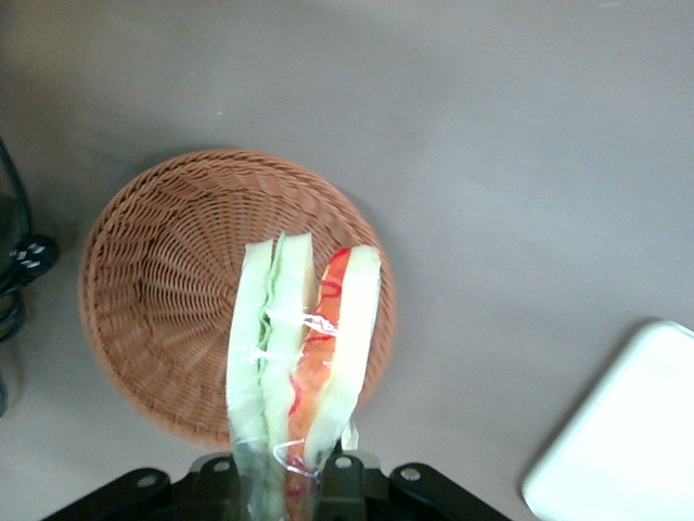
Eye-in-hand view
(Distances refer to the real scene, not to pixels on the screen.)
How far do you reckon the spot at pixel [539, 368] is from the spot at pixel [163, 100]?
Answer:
I'd say 46.3 centimetres.
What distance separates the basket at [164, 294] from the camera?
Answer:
I'd estimate 41.7 centimetres.
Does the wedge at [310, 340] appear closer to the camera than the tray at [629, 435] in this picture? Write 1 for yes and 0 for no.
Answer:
1
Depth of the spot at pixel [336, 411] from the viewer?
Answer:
Approximately 14.1 centimetres.
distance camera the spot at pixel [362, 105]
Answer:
Somewhere near 38.8 centimetres.
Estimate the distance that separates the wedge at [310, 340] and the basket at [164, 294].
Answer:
Approximately 31.4 centimetres.
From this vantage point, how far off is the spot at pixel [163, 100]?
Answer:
38.9 centimetres, roughly.
